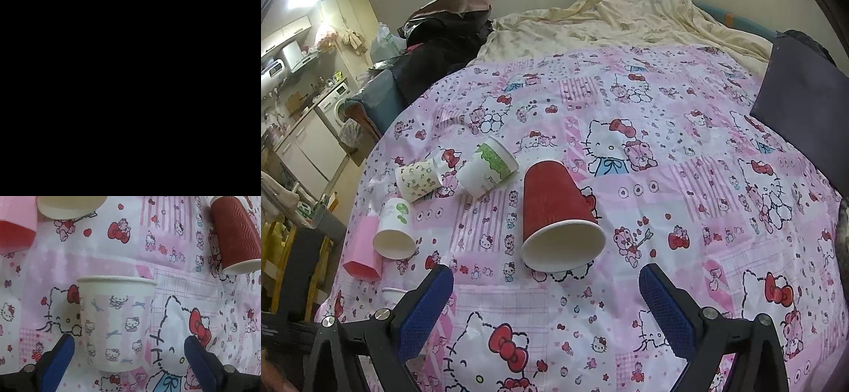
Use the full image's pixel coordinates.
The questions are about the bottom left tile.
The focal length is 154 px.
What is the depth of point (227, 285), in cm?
22.6
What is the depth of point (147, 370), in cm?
16.2
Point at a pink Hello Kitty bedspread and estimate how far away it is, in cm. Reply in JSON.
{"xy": [32, 274], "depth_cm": 13.6}
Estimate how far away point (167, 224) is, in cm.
18.8
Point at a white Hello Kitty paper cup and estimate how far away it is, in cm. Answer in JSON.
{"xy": [117, 324], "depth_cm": 10.2}
